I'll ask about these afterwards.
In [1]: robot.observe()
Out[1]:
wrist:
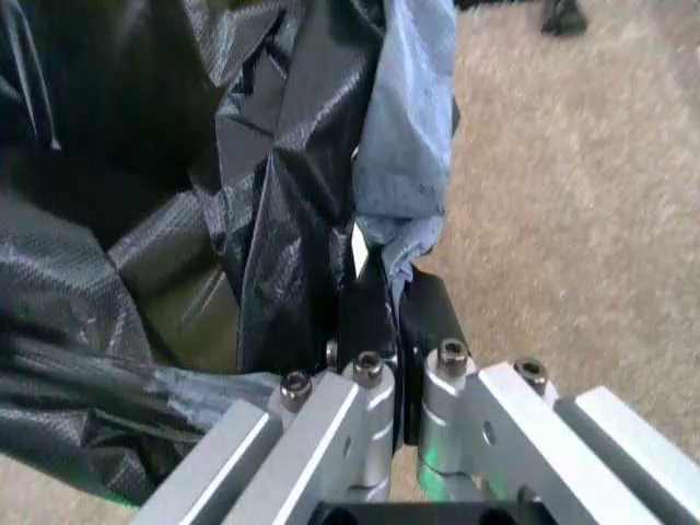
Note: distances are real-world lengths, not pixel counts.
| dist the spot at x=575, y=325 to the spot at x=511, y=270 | 3 in |
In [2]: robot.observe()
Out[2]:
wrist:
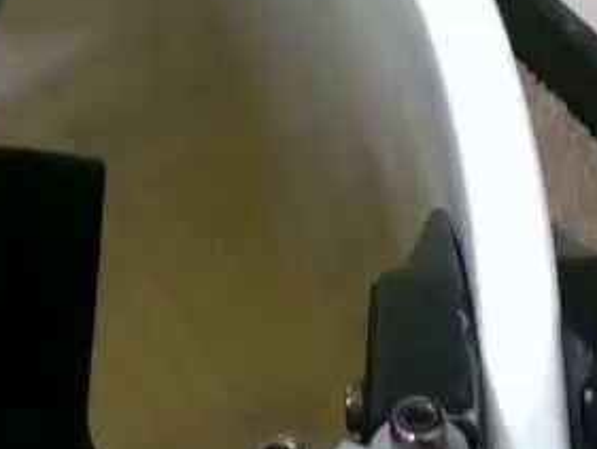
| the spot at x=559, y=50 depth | 15 in |
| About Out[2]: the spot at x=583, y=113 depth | 15 in |
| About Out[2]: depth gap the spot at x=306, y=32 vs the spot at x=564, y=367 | 3 in |
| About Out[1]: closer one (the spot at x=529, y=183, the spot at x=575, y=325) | The spot at x=575, y=325 |
